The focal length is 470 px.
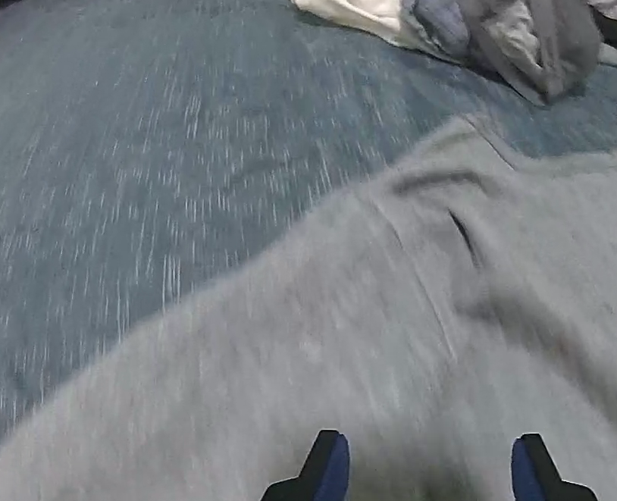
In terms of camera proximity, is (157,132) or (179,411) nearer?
(179,411)

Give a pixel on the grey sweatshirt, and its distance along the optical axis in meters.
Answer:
(503,318), 0.228 meters

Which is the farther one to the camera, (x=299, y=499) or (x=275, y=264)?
(x=275, y=264)

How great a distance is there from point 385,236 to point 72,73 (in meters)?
0.358

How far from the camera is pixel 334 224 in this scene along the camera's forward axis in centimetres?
21.5

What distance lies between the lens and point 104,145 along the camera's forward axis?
32.0cm

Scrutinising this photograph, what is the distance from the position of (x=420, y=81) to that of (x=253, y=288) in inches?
10.81

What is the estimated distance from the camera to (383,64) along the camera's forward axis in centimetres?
39.9

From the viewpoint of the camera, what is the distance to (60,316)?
0.790ft

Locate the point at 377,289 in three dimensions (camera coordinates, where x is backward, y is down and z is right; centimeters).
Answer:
(-20.2, 1.7, 3.0)

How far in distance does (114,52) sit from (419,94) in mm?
293

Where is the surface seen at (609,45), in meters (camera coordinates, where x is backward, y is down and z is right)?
(-0.464, -0.283, 0.360)

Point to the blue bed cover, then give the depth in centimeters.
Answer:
(86, 144), 32.2 centimeters

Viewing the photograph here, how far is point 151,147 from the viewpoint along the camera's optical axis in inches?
12.50

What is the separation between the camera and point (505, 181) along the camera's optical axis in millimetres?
296

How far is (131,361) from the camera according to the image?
0.190 m

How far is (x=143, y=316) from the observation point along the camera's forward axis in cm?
24.2

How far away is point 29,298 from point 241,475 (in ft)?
0.574

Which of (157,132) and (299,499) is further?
(157,132)
